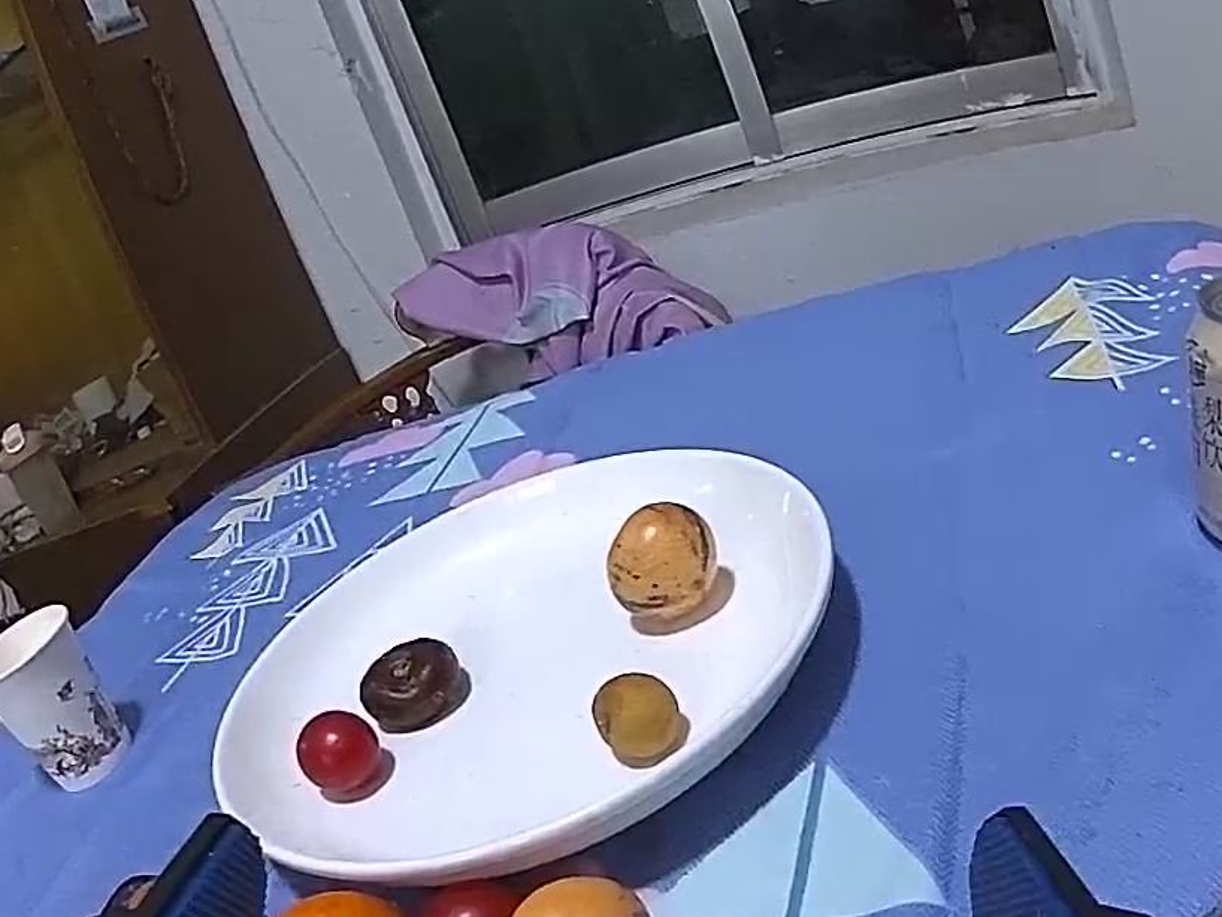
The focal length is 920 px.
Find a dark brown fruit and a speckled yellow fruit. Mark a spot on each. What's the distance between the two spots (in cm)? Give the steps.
Dark brown fruit: pixel (413, 681), depth ~ 35.3 cm
Speckled yellow fruit: pixel (659, 565), depth ~ 34.0 cm
Gap across the image ~ 10.6 cm
Depth gap = 35.3 - 34.0 = 1.3 cm
Straight-line distance = sqrt(gap across the image**2 + depth gap**2) = sqrt(10.6**2 + 1.3**2) = 10.7 cm
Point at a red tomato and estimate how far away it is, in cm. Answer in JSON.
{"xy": [336, 750], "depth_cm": 32.4}
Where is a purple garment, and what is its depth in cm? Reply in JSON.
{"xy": [554, 293], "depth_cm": 116.6}
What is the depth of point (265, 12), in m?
1.272
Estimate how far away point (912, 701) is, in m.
0.289
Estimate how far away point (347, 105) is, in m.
1.357
